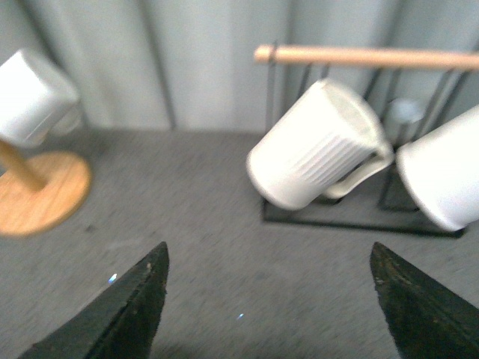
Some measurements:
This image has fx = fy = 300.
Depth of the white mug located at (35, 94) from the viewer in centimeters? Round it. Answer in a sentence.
It's about 28 cm away.
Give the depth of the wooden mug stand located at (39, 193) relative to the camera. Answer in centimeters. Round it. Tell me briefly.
About 38 cm.
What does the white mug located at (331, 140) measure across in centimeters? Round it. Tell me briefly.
12 cm wide.
